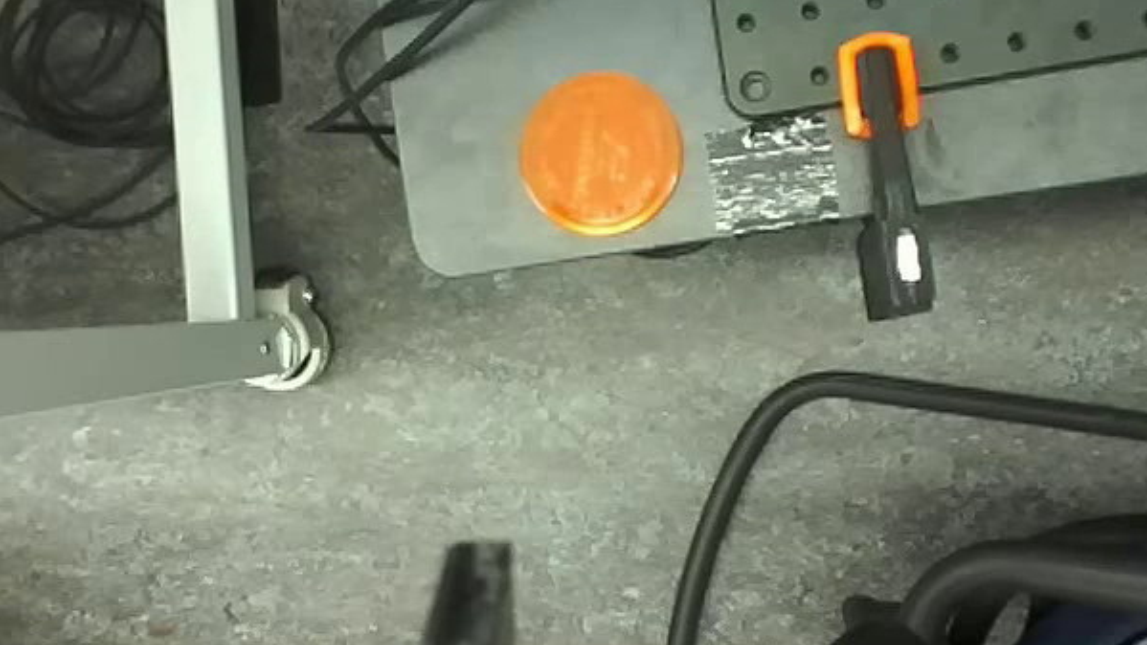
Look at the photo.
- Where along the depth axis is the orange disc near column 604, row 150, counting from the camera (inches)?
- Depth: 23.9 in.
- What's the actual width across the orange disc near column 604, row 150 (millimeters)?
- 71 mm, roughly.
